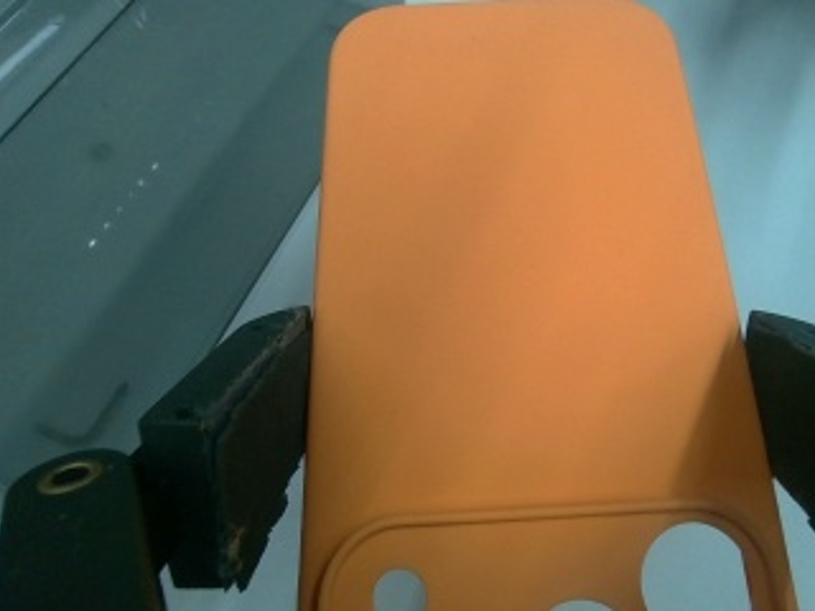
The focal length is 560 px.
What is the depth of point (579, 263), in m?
0.09
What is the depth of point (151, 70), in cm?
22.6
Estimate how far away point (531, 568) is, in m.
0.07
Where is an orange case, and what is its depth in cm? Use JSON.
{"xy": [536, 426], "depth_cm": 7.9}
